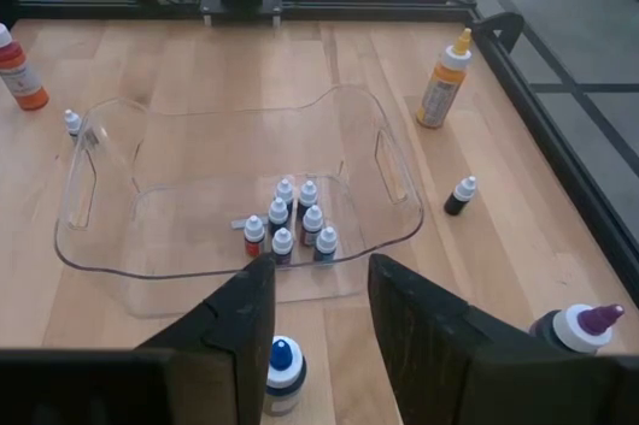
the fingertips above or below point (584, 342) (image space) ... above
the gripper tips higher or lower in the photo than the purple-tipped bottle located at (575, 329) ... higher
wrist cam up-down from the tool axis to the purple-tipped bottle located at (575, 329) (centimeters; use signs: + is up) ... -10.1
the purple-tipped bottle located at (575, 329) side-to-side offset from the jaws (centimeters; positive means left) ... -18.0
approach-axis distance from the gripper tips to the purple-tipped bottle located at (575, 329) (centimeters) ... 11.6
